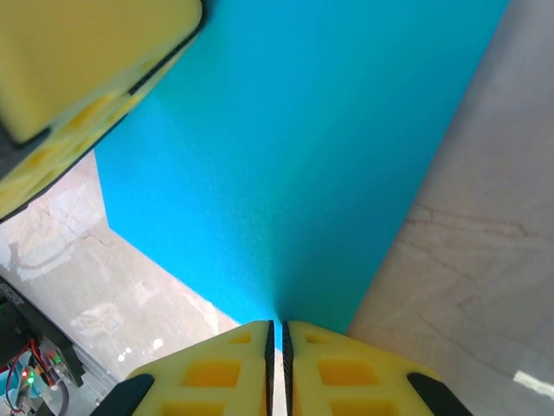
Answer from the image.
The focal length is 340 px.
Report the depth value at pixel column 515, row 252. Measure in centimeters. Round it.
Answer:
5 centimeters
Could you tell me how far apart pixel column 415, row 237 and pixel column 196, row 329 really are, in centimeters? Round it.
Answer:
10 centimeters
How far away does pixel column 196, row 329 sit from the point where this was shot, in centimeters? Round it.
Answer:
13 centimeters
What distance is pixel column 415, row 237 from the camera at, in centimeters? Round it.
Answer:
6 centimeters
How do pixel column 72, row 222 and pixel column 250, row 376 compare, which is closer to the camera?
Answer:
Pixel column 250, row 376
Along the viewing direction, how far away is pixel column 257, row 38, in centimeters? Round it.
Answer:
6 centimeters
How far away from the viewer does pixel column 370, row 239 sit, in centimeters? Round it.
Answer:
7 centimeters
